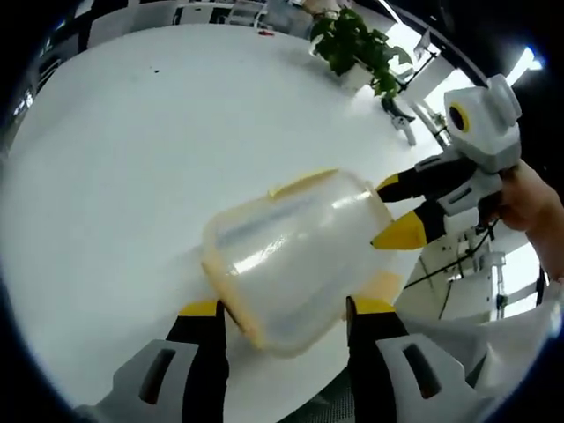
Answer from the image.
(1) Between the white worktop near [132, 151] and the spot at [330, 136], which is nearer the lens?
Solution: white worktop near [132, 151]
(2) Would the spot at [211, 133] be more than 0.1 metres from the camera in this shot? Write 1 for yes and 0 for no.
Solution: 1
(3) The spot at [411, 254] closer than the spot at [160, 208]? Write 1 for yes and 0 for no.
Solution: 0
(4) Is the spot at [132, 168] more in the foreground than the spot at [411, 85]? Write 1 for yes and 0 for no.
Solution: 1
(5) In this image, is the spot at [397, 182] over 0.4 metres away from the camera? Write 1 for yes and 0 for no.
Solution: 0
